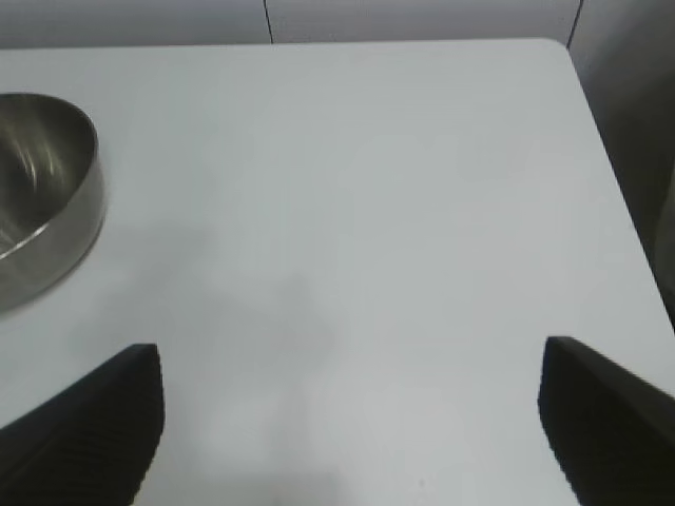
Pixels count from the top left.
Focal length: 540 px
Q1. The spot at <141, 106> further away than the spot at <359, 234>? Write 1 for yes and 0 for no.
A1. 1

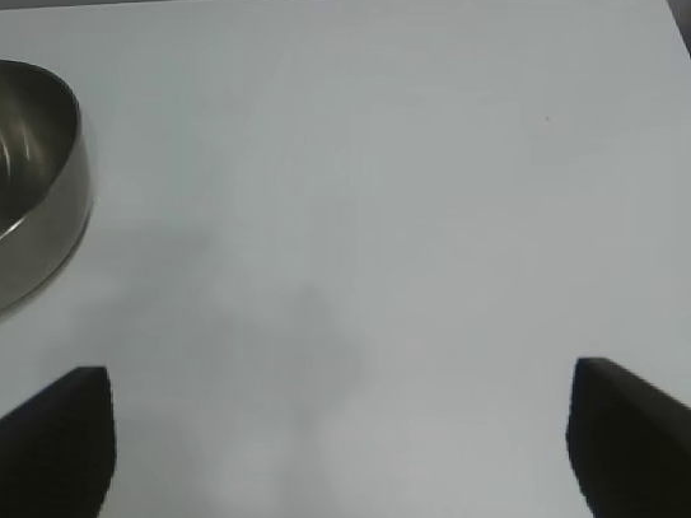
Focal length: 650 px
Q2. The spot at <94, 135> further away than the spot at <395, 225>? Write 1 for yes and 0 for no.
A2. 1

